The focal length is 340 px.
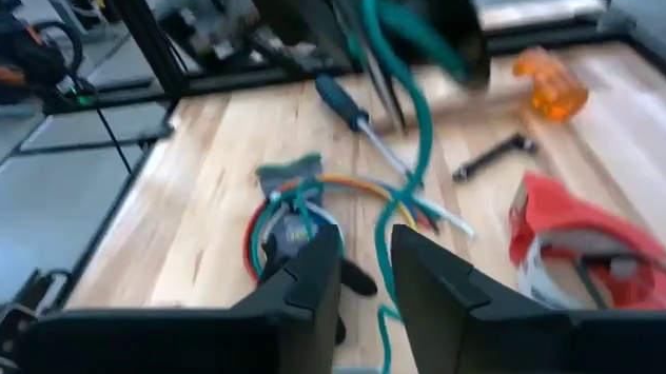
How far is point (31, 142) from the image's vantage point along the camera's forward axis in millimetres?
2129

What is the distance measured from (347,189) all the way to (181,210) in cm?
20.9

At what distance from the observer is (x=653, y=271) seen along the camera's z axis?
0.763 ft

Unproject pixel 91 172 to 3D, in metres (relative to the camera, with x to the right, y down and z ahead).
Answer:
(-1.304, -0.080, 1.821)

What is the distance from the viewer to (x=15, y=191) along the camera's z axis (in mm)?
1812

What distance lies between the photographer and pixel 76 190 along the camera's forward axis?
1735mm

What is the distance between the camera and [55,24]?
2672 millimetres

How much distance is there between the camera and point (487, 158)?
392mm

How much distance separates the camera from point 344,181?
393mm

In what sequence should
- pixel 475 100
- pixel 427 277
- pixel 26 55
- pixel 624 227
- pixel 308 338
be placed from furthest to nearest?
pixel 26 55 → pixel 475 100 → pixel 624 227 → pixel 427 277 → pixel 308 338

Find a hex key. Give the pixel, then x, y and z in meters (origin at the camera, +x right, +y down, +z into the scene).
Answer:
[491, 155], at (0.183, -0.037, 0.393)

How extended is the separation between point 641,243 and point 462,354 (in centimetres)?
27.2

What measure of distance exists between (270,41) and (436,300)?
55.4 centimetres

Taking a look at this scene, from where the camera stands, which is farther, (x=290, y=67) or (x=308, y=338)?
(x=290, y=67)

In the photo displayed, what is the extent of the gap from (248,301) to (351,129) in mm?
423

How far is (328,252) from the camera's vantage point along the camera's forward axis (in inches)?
3.26

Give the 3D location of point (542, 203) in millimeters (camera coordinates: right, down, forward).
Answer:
(172, 14, 280)

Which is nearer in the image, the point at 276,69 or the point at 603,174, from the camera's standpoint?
the point at 603,174

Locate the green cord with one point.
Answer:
(423, 134)
